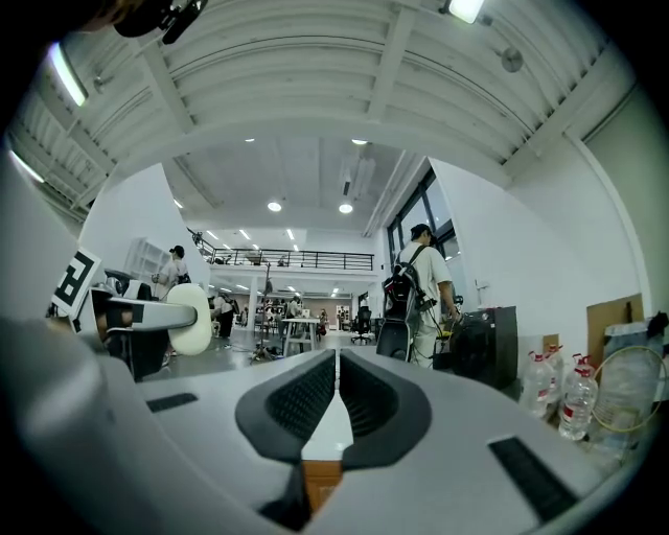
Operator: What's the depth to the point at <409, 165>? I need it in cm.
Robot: 372.8 centimeters
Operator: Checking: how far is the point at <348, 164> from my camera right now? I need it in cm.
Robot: 432.7 centimeters
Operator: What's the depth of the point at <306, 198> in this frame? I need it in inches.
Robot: 236.7 inches
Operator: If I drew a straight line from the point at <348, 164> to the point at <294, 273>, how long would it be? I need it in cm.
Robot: 460.7 centimeters
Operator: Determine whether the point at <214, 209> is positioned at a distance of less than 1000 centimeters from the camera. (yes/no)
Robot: yes
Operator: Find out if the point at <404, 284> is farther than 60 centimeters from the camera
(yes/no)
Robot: yes
